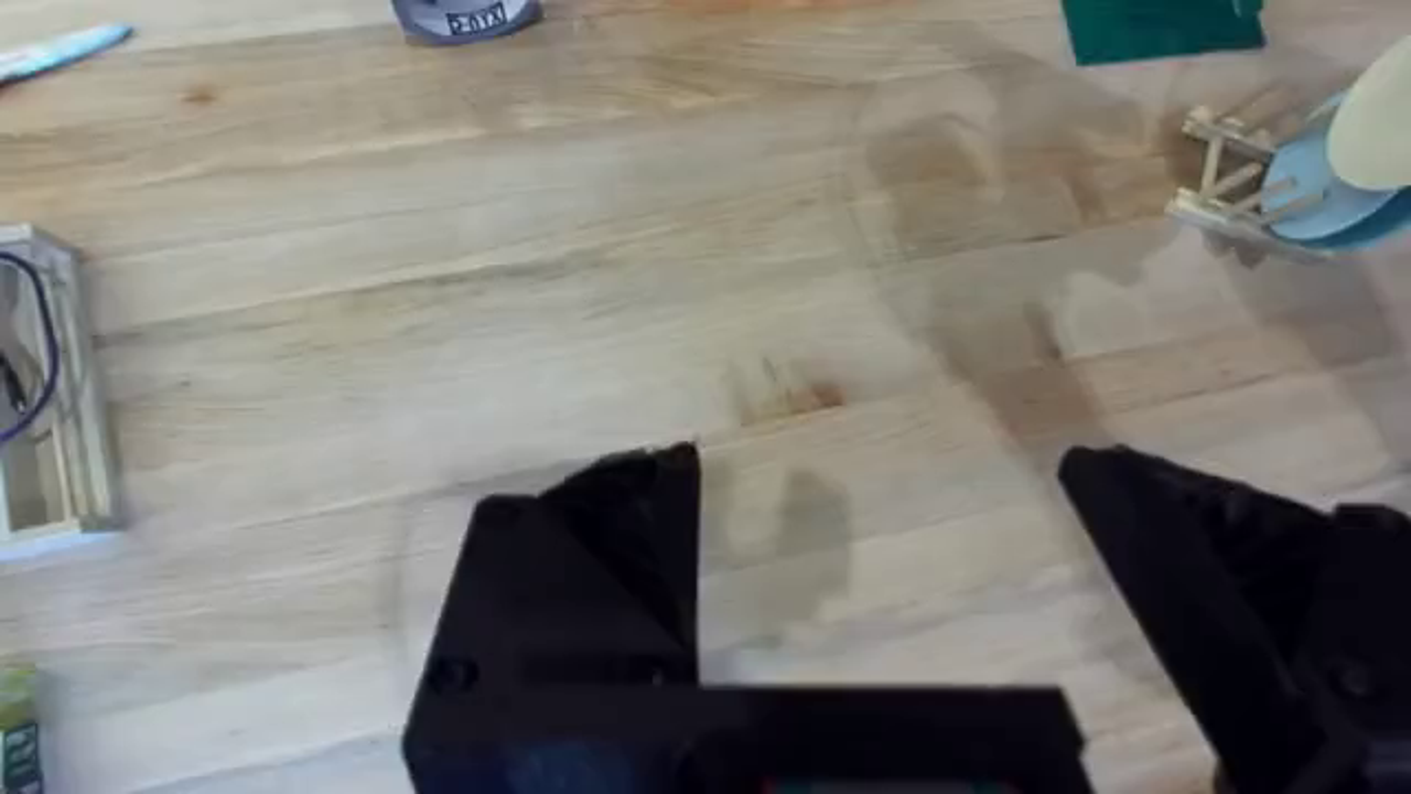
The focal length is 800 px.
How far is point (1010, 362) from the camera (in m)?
0.568
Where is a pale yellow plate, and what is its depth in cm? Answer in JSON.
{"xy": [1370, 135], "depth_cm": 49.8}
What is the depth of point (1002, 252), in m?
0.580
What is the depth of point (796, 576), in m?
0.529
